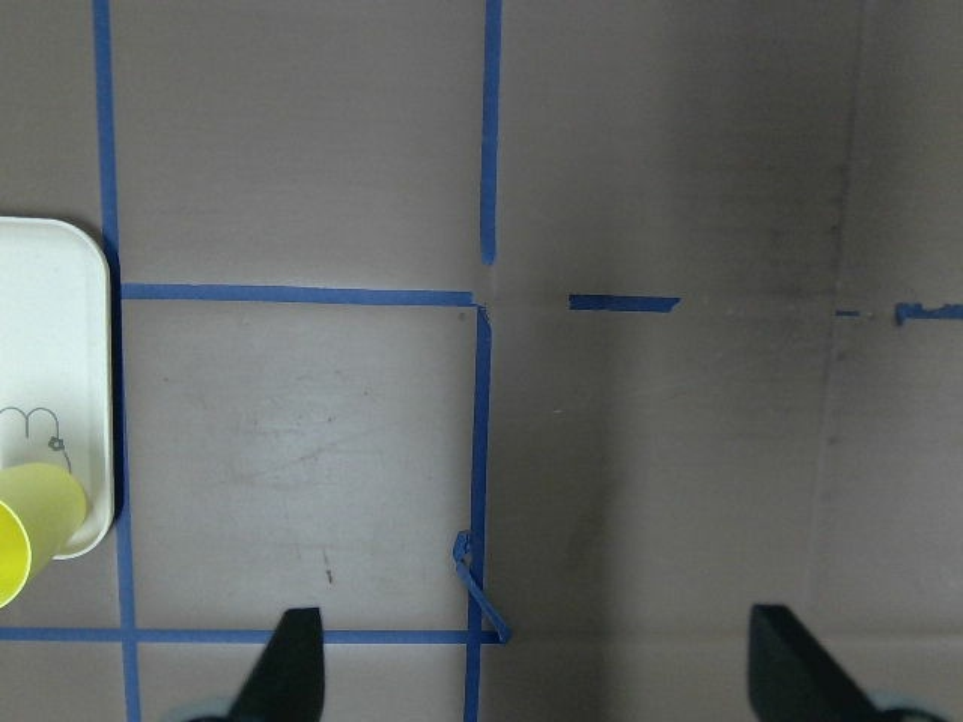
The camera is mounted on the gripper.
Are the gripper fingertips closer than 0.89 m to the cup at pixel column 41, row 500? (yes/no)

Yes.

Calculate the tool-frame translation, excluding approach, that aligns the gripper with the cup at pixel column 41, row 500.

Left: 0.276 m, down: 0.050 m.

